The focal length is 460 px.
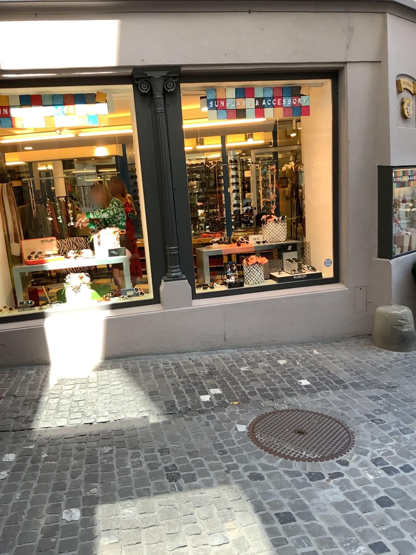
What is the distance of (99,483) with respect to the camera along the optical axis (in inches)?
105

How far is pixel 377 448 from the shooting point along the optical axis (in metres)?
3.00

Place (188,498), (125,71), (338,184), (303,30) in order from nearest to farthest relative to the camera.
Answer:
(188,498) → (125,71) → (303,30) → (338,184)

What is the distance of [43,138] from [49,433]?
2721mm

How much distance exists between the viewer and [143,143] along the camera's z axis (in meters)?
4.49

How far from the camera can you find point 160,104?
443 cm

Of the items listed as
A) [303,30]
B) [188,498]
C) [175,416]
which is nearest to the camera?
[188,498]

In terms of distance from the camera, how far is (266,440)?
3.11 m

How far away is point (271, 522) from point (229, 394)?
1599mm

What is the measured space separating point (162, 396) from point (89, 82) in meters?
2.91

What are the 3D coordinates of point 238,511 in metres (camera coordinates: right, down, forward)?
(0.15, 1.21, 2.39)

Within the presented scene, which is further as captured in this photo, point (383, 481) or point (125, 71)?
point (125, 71)

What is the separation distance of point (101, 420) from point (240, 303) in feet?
6.47

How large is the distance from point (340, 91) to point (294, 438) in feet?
11.3

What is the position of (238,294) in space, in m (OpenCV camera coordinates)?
(0.32, 0.20, 4.96)

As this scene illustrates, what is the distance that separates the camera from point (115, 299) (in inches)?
191

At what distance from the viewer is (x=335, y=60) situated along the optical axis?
181 inches

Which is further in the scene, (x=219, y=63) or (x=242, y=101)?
(x=242, y=101)

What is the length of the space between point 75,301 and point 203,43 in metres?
2.76

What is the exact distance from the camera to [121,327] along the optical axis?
183 inches

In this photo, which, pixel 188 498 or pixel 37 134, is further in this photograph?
pixel 37 134

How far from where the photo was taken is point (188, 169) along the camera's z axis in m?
4.92

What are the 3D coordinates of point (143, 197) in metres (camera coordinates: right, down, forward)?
(-0.66, -0.78, 4.61)
